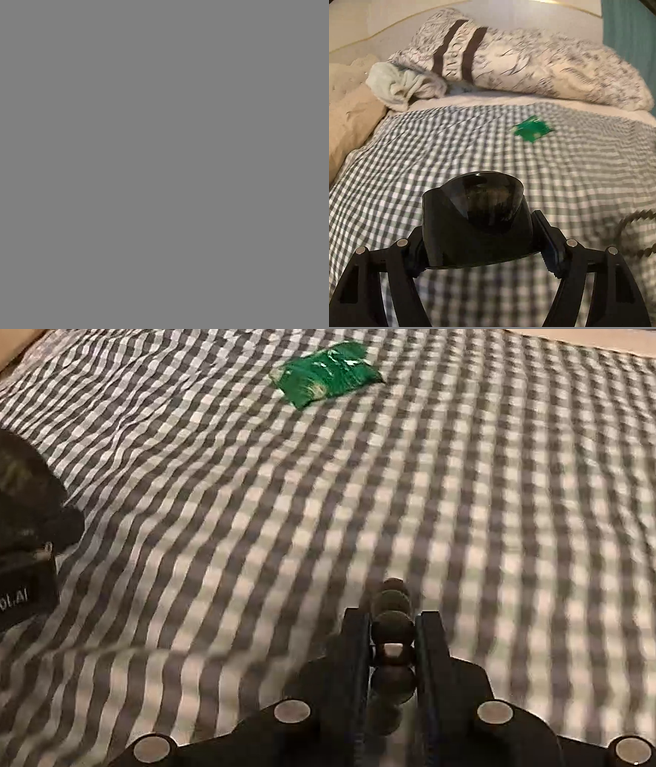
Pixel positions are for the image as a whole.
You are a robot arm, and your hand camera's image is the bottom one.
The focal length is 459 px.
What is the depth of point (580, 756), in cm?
6.0
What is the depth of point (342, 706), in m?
0.07
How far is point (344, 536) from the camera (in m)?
0.24
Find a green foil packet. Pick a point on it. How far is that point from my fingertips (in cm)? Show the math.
Where the fingertips would meet: at (394, 631), depth ≈ 12.9 cm
Green foil packet: at (327, 382), depth ≈ 34.2 cm
Ahead = object depth - fingertip depth = 34.2 - 12.9 = 21.3 cm
Right of the fingertips ≈ -5.0 cm
Down from the fingertips ≈ -13.0 cm
Straight-line distance = sqrt(ahead^2 + right^2 + down^2) = sqrt(21.3^2 + (-5.0)^2 + (-13.0)^2) = 25.4 cm
